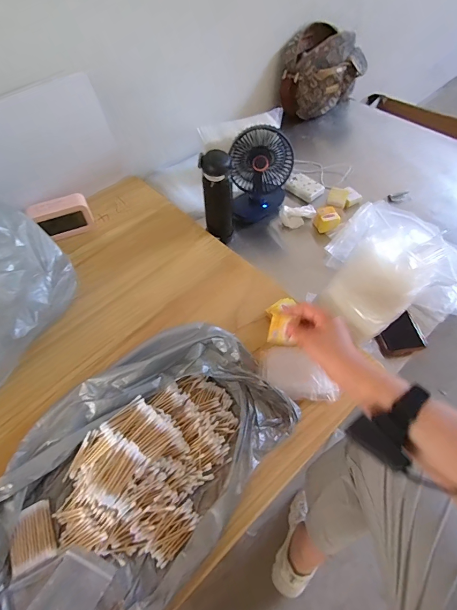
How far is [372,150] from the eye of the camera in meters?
1.277

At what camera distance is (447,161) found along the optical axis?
1116 mm

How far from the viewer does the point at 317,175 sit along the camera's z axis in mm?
977

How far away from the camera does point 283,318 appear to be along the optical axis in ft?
1.750

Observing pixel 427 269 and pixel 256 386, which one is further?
pixel 256 386

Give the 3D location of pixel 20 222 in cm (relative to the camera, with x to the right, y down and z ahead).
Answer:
(-36.7, -14.6, 60.4)

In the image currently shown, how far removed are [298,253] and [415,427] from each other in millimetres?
611

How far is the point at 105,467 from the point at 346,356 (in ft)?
1.159

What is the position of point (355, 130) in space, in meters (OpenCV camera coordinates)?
(0.457, -0.631, 1.275)

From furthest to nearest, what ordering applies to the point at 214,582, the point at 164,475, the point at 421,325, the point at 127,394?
1. the point at 214,582
2. the point at 421,325
3. the point at 127,394
4. the point at 164,475

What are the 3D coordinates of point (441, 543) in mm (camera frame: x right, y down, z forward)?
(272, 305, 463)

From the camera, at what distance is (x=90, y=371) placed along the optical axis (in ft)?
2.134

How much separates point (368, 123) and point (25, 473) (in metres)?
1.390

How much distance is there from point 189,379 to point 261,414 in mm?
128

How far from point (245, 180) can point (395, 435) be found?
2.174 feet

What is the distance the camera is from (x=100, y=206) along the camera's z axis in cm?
86.2

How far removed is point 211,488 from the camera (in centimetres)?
51.5

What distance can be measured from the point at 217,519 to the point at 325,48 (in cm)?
122.6

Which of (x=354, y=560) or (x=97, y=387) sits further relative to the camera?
(x=354, y=560)

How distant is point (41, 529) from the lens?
0.485 metres

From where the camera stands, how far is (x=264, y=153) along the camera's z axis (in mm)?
816

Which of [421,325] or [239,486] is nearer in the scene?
[239,486]

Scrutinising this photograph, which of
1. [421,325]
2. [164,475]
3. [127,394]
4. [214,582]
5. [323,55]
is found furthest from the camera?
[323,55]
